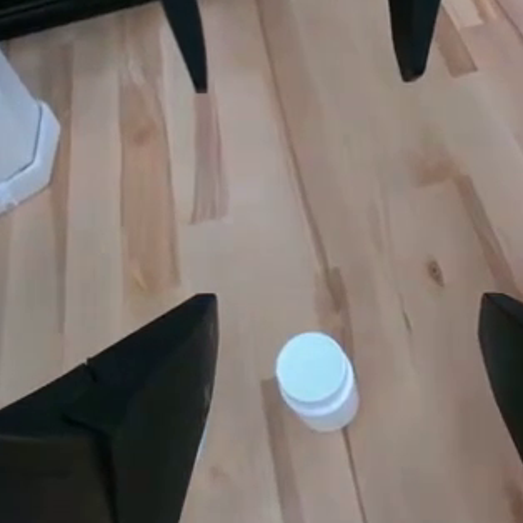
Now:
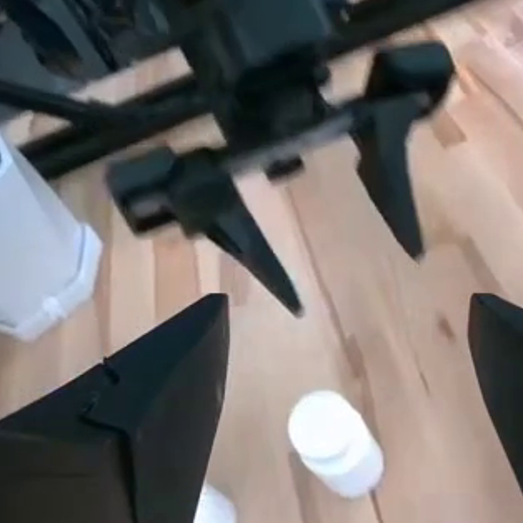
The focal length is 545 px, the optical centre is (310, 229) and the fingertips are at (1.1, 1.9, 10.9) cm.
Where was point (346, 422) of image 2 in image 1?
[336, 369]
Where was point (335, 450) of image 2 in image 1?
[323, 395]
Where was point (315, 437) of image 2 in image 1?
[304, 381]
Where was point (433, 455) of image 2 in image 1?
[410, 397]
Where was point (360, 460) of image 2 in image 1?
[342, 402]
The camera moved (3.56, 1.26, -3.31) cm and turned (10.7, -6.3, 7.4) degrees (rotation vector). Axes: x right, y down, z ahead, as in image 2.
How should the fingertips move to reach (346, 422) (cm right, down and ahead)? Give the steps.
Match in image 1: (336, 369)
Lens distortion: small
With the camera's turn undone = (336, 369) rotated by (-10.7, 6.3, -7.4) degrees = (427, 478)
Shift in x = 427 − 346 = 81 px
Pixels from centre = 427 − 310 = 117 px
Depth = (focal length × move right − pixels from centre × move ahead) ÷ shift = (545 × 3.56 − 117 × (-3.31)) ÷ 81 = (1940.2 − (-387.27)) ÷ 81 = 2327.47 ÷ 81 = 28.7 cm
Right of the camera = (x − centre x) × depth ÷ focal length = (346 − 310) × 28.7 ÷ 545 = 1.9 cm
Down from the camera = (y − centre y) × depth ÷ focal length = (422 − 229) × 28.7 ÷ 545 = 10.2 cm
Offset = (right, down, depth) − fingertips = (1.9, 10.2, 28.7) − (1.1, 1.9, 10.9) = (0.8, 8.3, 17.8) cm
Between the fingers? no
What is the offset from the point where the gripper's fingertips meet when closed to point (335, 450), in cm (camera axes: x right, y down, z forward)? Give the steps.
Match in image 1: (323, 395)
Lens distortion: small
With the camera's turn undone = (323, 395) rotated by (-10.7, 6.3, -7.4) degrees = (417, 509)
Shift in x = 417 − 335 = 82 px
Pixels from centre = 417 − 310 = 107 px
Depth = (focal length × move right − pixels from centre × move ahead) ÷ shift = (545 × 3.56 − 107 × (-3.31)) ÷ 82 = (1940.2 − (-354.17)) ÷ 82 = 2294.37 ÷ 82 = 28.0 cm
Right of the camera = (x − centre x) × depth ÷ focal length = (335 − 310) × 28.0 ÷ 545 = 1.3 cm
Down from the camera = (y − centre y) × depth ÷ focal length = (450 − 229) × 28.0 ÷ 545 = 11.4 cm
Offset = (right, down, depth) − fingertips = (1.3, 11.4, 28.0) − (1.1, 1.9, 10.9) = (0.2, 9.5, 17.1) cm
Between the fingers? no
